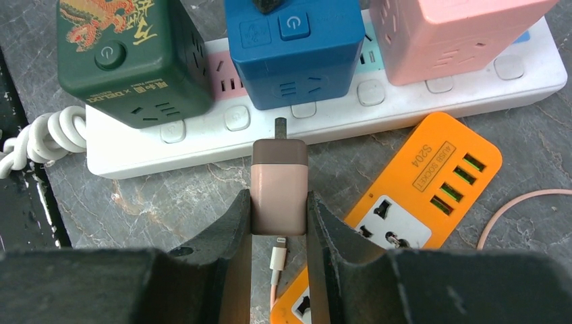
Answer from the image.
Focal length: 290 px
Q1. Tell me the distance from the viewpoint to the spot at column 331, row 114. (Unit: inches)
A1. About 7.0 inches from the camera.

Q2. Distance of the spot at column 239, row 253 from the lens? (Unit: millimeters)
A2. Close to 79 millimeters.

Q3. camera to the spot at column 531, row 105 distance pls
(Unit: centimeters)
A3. Maybe 19.7 centimeters.

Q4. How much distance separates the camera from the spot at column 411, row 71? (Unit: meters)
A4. 0.160 meters, roughly.

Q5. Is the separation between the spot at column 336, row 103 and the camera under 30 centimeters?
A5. yes

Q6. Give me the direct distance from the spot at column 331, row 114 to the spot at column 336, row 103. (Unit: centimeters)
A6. My estimate is 0.7 centimeters.

